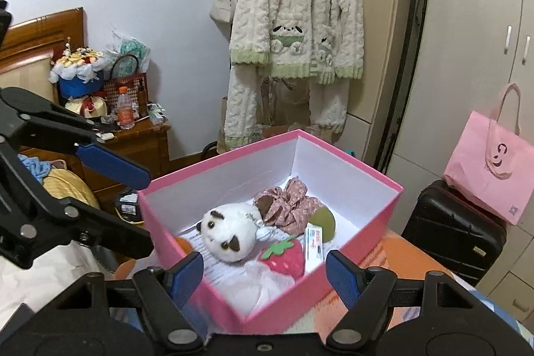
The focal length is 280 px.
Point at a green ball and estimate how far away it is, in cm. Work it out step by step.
Pixel: (324, 222)
Edges: (315, 211), (334, 236)
Apparent size = √((334 - 315)² + (236 - 211)²) = 31 px
True size ≈ 4.7 cm
Distance from the camera = focal length · true size / apparent size = 280 · 4.7 / 31 = 42.5 cm
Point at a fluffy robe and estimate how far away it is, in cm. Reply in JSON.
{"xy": [294, 28], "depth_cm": 82.4}
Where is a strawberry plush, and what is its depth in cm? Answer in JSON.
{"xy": [285, 255], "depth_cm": 33.4}
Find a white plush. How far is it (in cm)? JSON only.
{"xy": [227, 229], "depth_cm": 32.9}
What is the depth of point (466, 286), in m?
0.34
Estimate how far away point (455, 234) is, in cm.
72.2
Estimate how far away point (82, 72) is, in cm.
83.0
